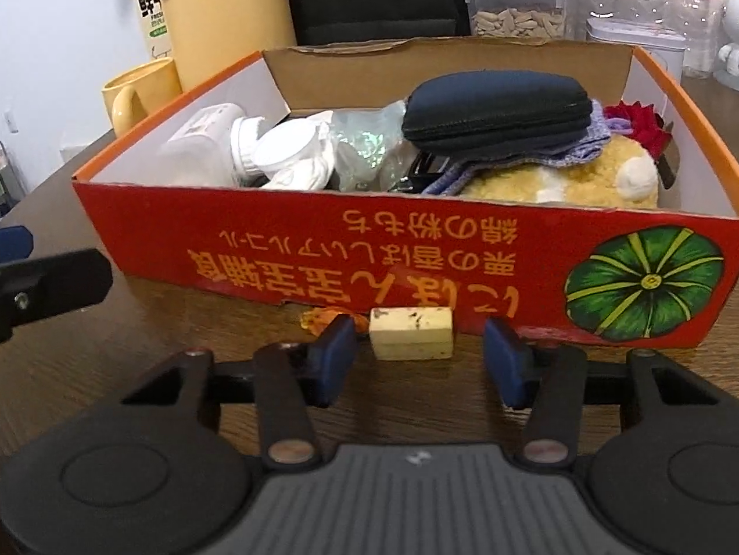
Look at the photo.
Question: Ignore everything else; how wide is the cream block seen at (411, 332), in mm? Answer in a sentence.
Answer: The true width of the cream block seen at (411, 332) is 32 millimetres.

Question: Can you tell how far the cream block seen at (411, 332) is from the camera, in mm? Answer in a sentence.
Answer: The z-distance from the camera to the cream block seen at (411, 332) is 157 millimetres.

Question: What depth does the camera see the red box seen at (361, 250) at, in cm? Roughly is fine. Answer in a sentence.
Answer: The red box seen at (361, 250) has a depth from the camera of 16 centimetres.

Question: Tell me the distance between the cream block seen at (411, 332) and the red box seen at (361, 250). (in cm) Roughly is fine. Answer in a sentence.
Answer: From the cream block seen at (411, 332) to the red box seen at (361, 250) it is 4 centimetres.

